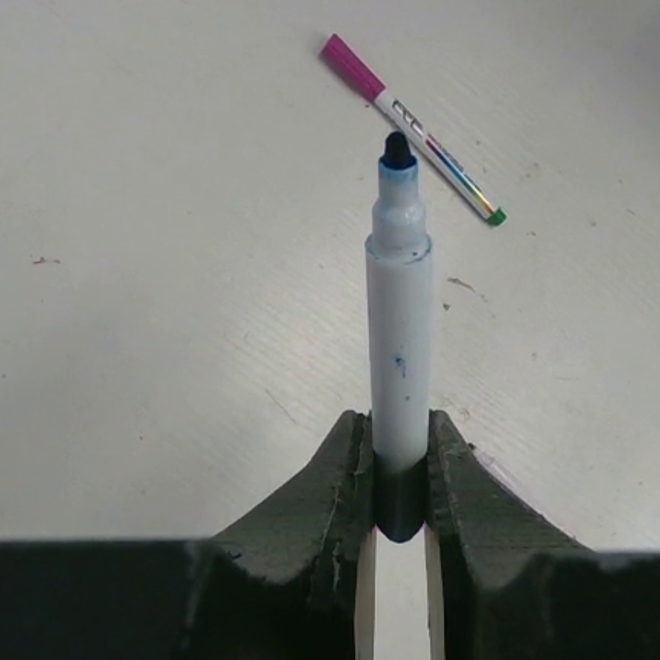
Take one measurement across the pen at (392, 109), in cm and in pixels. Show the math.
Actual span ≈ 13.7 cm
Endpoints: (326, 43), (502, 219)
Apparent span = √((502 - 326)² + (219 - 43)²) = 249 px
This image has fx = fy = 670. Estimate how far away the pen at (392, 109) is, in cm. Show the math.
Distance = focal length × actual span / apparent span = 670 × 13.7 / 249 = 36.9 cm
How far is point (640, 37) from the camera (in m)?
0.432
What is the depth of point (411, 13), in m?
0.385
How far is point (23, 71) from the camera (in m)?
0.320
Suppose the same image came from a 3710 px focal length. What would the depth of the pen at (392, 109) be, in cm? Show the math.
Distance = focal length × actual span / apparent span = 3710 × 13.7 / 249 = 204.1 cm
